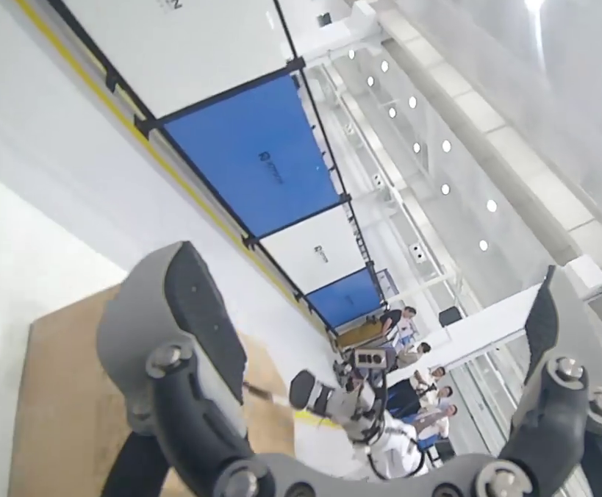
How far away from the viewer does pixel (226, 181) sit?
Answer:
Approximately 308.7 centimeters.
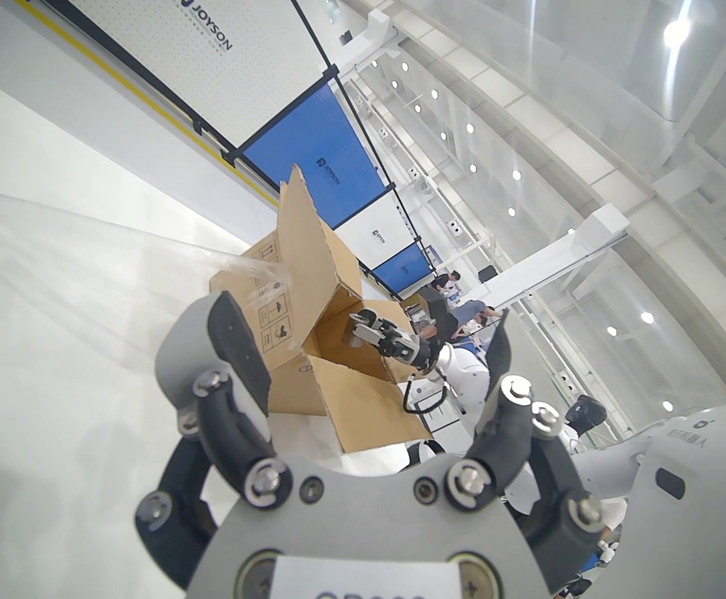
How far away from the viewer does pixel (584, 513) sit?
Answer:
Approximately 6.0 centimeters.
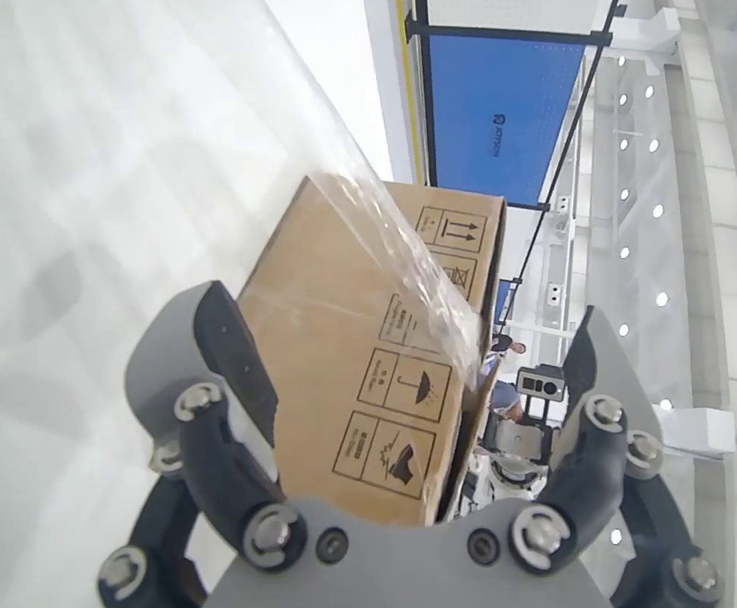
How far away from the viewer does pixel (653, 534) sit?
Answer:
Approximately 6.2 centimeters.
